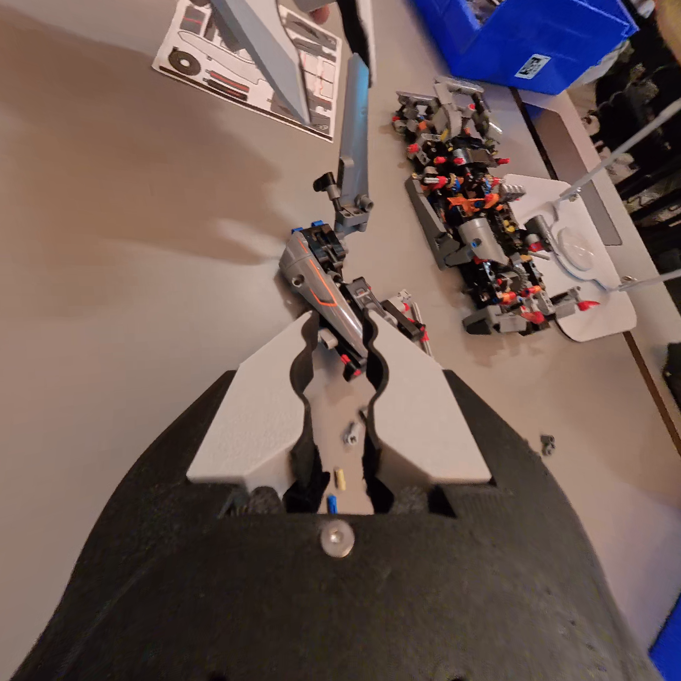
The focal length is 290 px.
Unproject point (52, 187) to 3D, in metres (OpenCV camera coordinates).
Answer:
(-0.176, -0.094, 0.175)

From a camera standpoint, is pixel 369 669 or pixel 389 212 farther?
pixel 389 212

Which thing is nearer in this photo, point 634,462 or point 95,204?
point 95,204

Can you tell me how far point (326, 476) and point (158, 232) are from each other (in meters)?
0.20

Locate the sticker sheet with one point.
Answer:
(247, 70)

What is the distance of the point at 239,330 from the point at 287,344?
10.0cm

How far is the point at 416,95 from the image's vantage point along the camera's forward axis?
293mm

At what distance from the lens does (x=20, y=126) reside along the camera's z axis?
0.585ft

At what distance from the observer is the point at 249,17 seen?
12.5 centimetres

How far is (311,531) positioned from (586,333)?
15.83 inches

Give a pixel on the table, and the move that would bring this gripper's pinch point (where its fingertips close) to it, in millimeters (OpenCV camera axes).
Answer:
[110,258], offset (-142, -36, 23)

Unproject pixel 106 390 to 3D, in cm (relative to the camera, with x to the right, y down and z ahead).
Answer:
(-12.9, 2.8, 15.7)

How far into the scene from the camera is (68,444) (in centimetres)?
14.5

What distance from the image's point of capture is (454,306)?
0.888ft

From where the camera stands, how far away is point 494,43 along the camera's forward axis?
0.36m

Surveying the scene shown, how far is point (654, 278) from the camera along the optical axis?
0.33 meters

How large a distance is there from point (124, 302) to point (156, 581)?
17.4 centimetres

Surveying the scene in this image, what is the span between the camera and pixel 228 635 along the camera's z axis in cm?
3.9

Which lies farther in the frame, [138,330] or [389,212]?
[389,212]
